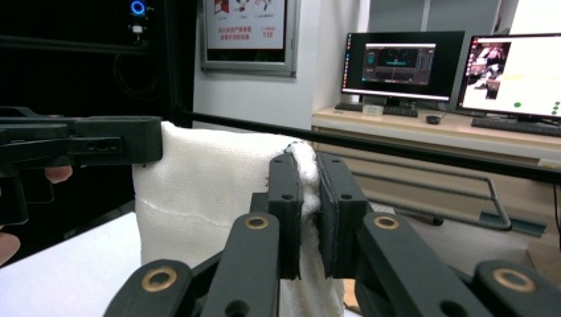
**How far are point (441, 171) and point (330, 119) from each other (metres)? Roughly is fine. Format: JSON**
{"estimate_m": 0.6}

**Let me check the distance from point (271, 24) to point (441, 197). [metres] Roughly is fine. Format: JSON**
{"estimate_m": 1.2}

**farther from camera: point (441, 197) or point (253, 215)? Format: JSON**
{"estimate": "point (441, 197)"}

